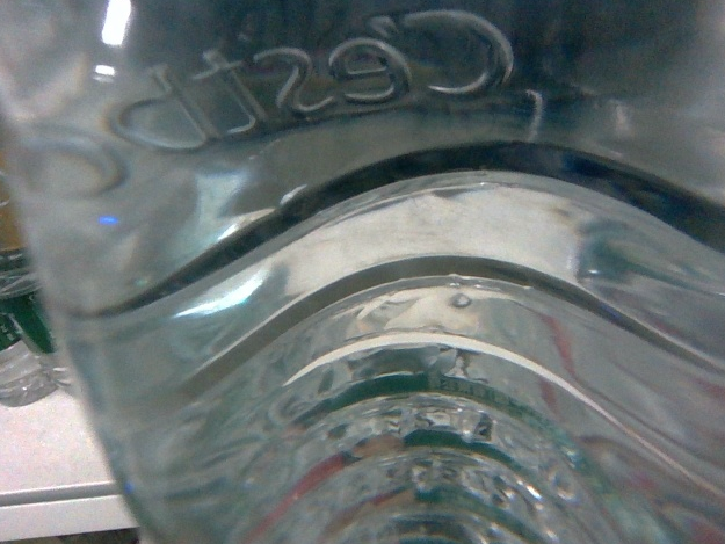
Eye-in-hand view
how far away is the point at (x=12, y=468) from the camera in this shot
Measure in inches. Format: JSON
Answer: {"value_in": 13.8}
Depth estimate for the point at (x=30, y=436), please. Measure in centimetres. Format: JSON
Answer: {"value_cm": 37.3}
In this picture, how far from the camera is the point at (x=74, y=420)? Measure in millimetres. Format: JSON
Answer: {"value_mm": 380}
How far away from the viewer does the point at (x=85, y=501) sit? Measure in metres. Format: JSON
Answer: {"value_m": 0.321}
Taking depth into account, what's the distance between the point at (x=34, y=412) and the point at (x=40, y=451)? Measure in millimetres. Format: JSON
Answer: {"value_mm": 50}
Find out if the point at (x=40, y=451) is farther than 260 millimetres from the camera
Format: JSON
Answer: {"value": true}
